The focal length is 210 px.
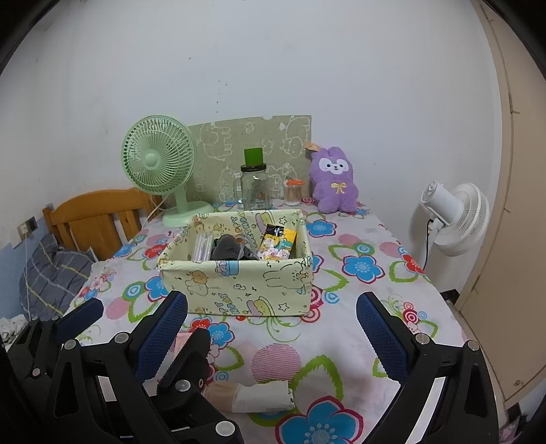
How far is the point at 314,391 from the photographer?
0.173m

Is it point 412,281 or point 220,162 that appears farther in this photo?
point 220,162

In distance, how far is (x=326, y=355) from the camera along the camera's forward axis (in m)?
0.214

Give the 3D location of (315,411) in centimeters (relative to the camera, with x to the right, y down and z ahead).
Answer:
(4.4, 17.8, 15.3)

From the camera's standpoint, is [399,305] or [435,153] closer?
[399,305]

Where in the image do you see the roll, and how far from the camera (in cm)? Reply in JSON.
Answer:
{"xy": [252, 394], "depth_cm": 16.3}

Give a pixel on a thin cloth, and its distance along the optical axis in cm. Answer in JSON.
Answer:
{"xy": [358, 345], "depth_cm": 21.9}

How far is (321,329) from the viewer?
250mm

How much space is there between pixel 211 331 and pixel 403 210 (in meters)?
0.808

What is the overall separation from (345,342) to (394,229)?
0.698 meters

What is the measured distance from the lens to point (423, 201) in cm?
59.3

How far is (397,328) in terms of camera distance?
0.234 ft

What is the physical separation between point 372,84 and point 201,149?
631 mm

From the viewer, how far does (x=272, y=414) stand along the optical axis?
0.507 ft

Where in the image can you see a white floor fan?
(453, 213)

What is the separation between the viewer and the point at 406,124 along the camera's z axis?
0.570 metres

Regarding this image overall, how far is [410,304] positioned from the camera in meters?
0.260

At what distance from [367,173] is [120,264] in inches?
31.51

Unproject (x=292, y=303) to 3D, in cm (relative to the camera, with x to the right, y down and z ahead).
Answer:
(2.7, 8.9, 25.7)

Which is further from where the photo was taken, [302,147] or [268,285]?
[302,147]
